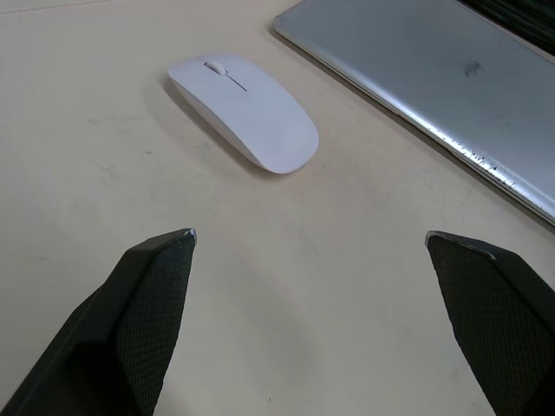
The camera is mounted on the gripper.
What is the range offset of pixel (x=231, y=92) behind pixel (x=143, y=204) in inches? 1.2 in
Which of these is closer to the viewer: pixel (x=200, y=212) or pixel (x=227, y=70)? pixel (x=200, y=212)
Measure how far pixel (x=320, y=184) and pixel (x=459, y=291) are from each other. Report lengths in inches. 6.1 in
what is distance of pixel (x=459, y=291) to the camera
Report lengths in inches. 3.3 in
